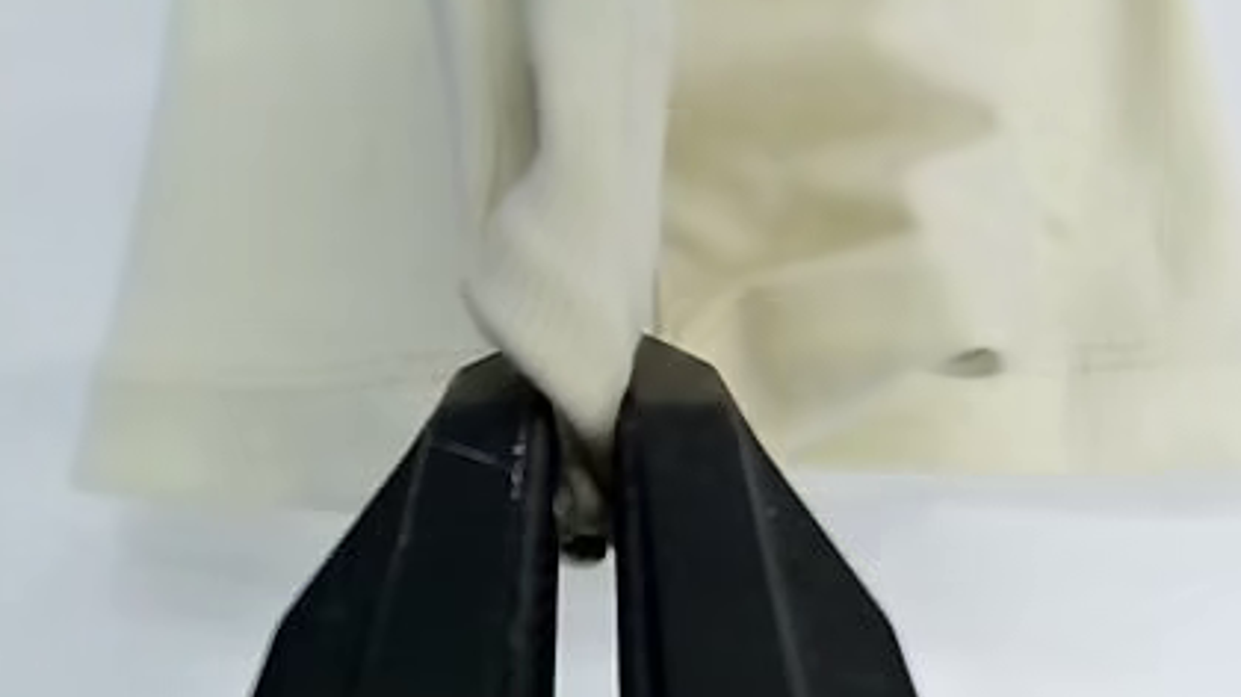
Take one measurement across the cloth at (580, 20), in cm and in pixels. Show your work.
Physical span ~ 18.3 cm
Endpoints: (175, 20), (1192, 20)
Apparent span = 1192 - 175 = 1017 px
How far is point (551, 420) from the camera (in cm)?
7.3
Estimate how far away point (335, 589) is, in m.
0.063
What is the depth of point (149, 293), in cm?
16.7
